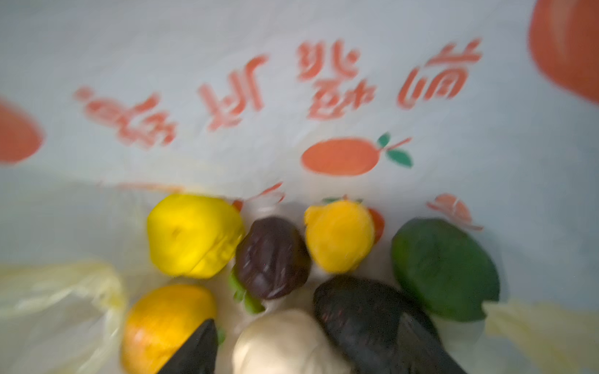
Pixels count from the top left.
Query: From the fruit located at (194, 234), how far is the spot at (353, 342)? Report lengths in metres. Number only.
Result: 0.125
Query: which of the spot at (223, 345) and the spot at (346, 246) does the camera see from farther away
Result: spot at (223, 345)
Query: How distant is the spot at (306, 234) from the spot at (278, 239)? Report lengths in metres. Number only.
Result: 0.023
